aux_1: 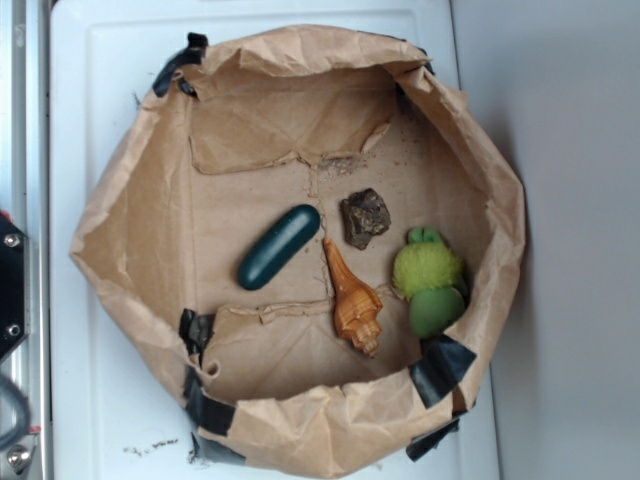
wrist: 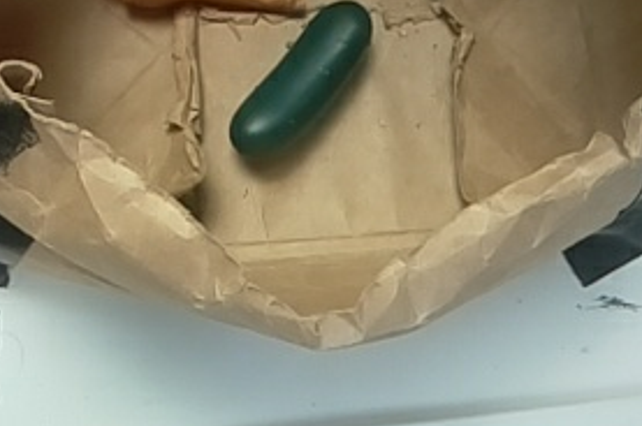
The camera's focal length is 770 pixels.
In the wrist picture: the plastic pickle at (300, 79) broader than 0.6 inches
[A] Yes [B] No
[A] Yes
